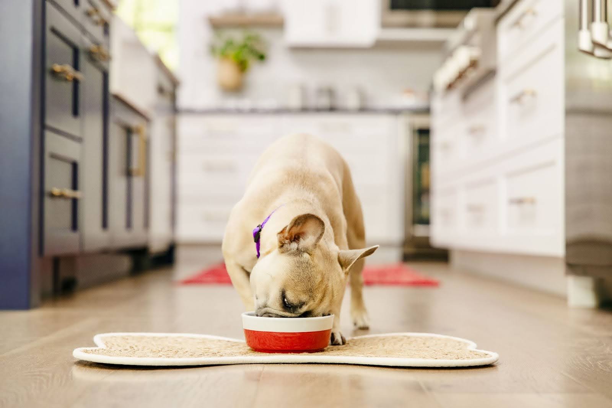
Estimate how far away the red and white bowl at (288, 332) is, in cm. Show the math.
Edge pixels: (243, 331), (331, 334)
Physical size ≈ 19.3 cm
Apparent size = √((331 - 243)² + (334 - 331)²) = 88 px
Focal length ≈ 630 px
Distance = focal length × physical size / apparent size = 630 × 19.3 / 88 = 138.2 cm
